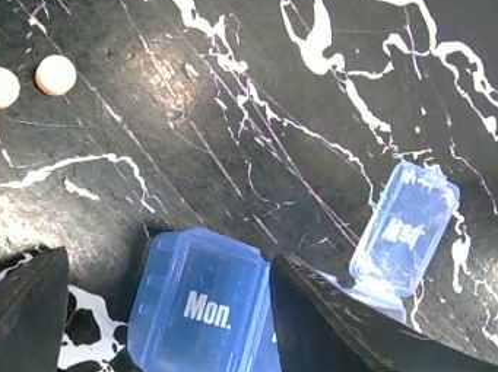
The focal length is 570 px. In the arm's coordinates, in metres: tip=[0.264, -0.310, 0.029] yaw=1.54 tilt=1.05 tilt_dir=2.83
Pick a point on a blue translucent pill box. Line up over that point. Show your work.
Blue translucent pill box: at (199, 333)
Spot straight below the gripper: (167, 267)
Gap right in the picture ≈ 0.008 m
Gap up in the picture ≈ -0.017 m
Picture right, in the arm's axes = (cos(yaw), sin(yaw)) = (cos(1.54), sin(1.54)) = (0.031, 1.000)
Picture up, in the arm's axes = (-sin(yaw), cos(yaw)) = (-1.000, 0.031)
Move = gap right × picture right + gap up × picture up = 0.008 × (0.031, 1.000) + (-0.017) × (-1.000, 0.031) = (0.017, 0.007) m
Target = tip + move = (0.264, -0.310) + (0.017, 0.007) = (0.281, -0.303) m
Distance to move = √(0.017² + 0.007²) = 0.018 m
Lined up already (within 0.02 m)? 0.018 < 0.02, so yes
